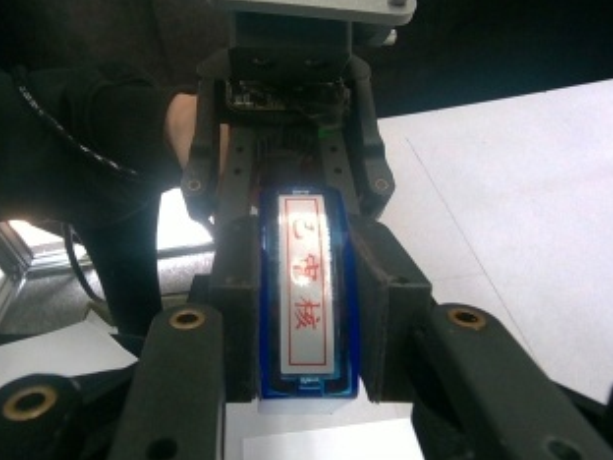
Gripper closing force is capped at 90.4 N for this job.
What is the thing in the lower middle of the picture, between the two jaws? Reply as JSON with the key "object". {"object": "blue stamp-like item with a labelled top"}
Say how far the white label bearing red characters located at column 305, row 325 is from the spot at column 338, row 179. 9.0 cm
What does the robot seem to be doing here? Gripping a stamp-like object over paper
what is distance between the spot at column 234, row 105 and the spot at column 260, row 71 1.7 cm
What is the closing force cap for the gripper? 90.4 N
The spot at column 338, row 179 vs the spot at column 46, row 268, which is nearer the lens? the spot at column 338, row 179
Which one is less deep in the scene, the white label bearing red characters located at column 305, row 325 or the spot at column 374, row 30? the white label bearing red characters located at column 305, row 325
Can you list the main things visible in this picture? Gripper, blue labelled object, white paper, person's arm, cables
